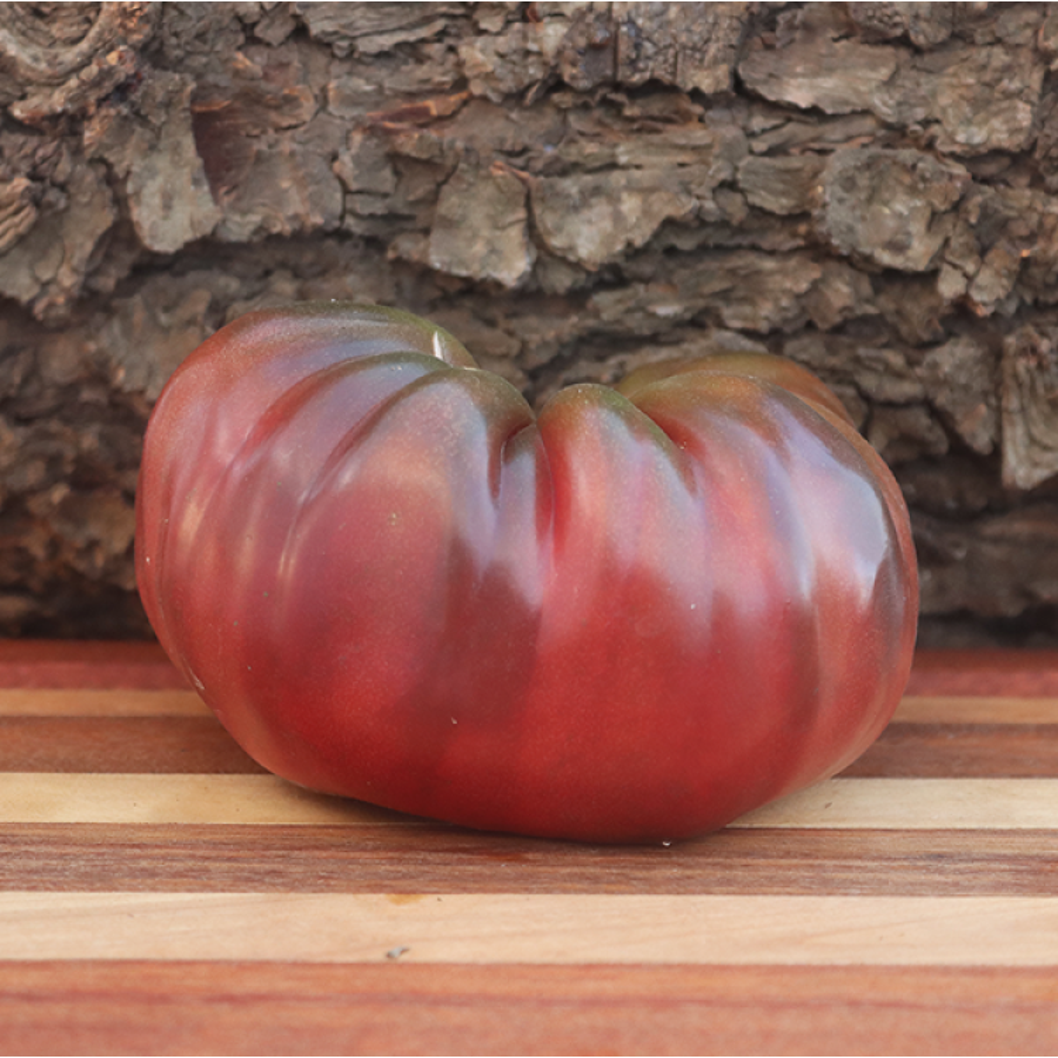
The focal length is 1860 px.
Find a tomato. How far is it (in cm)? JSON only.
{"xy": [521, 574], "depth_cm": 27.4}
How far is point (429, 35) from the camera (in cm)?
35.2
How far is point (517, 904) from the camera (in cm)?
26.3
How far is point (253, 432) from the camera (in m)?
0.289
